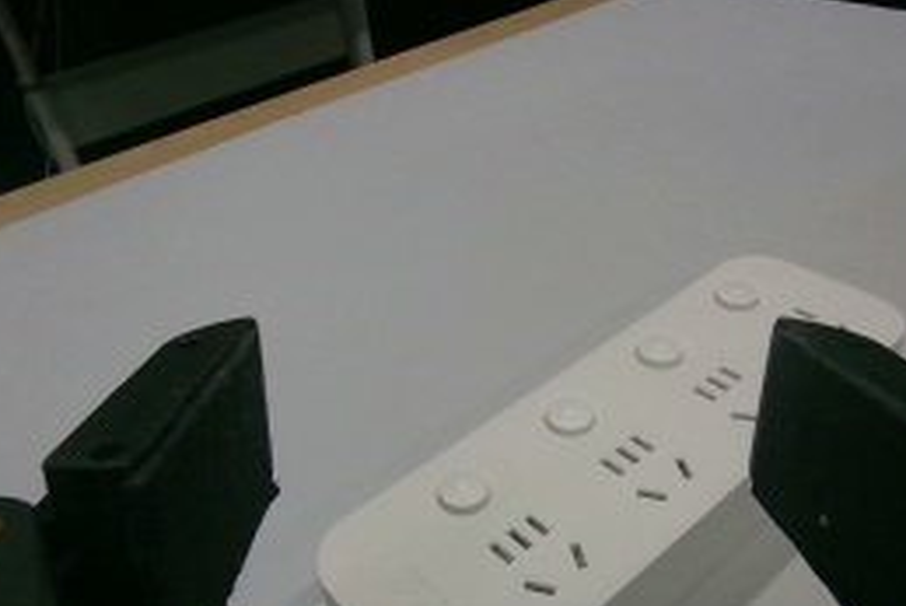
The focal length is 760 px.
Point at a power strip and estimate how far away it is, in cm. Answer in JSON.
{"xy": [519, 555], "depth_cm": 20.1}
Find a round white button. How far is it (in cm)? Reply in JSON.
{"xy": [568, 415], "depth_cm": 23.5}
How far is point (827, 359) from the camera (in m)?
0.094
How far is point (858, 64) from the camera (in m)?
0.512
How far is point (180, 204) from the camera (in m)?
0.448
